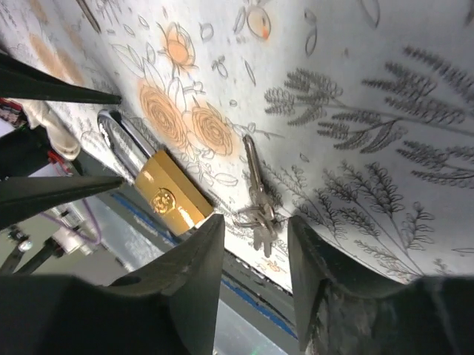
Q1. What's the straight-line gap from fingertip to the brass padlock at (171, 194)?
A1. 9 cm.

